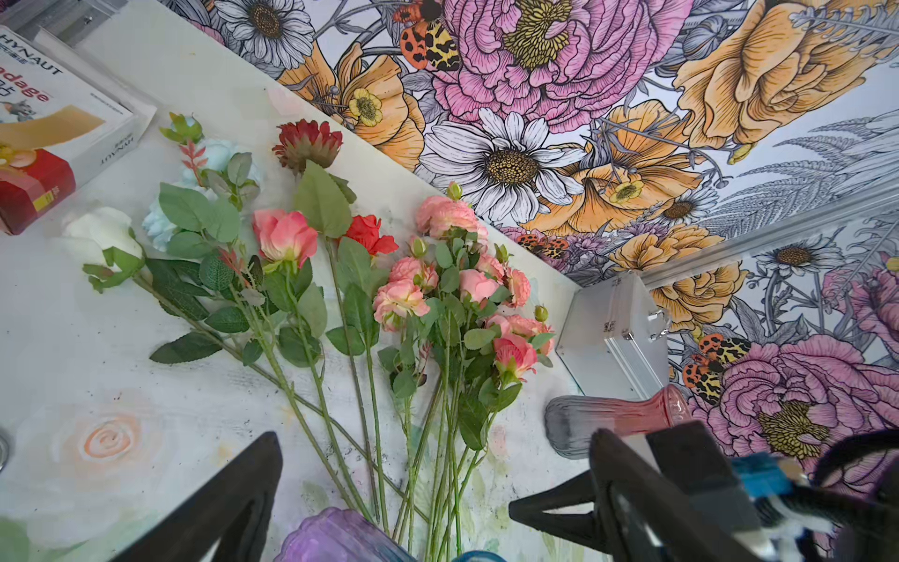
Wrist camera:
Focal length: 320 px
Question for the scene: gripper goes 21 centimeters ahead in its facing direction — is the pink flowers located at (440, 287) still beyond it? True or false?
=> true
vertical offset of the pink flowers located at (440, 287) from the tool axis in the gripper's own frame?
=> down: 14.4 centimeters
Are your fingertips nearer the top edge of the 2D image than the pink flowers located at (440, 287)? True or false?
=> false
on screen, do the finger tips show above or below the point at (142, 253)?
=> below
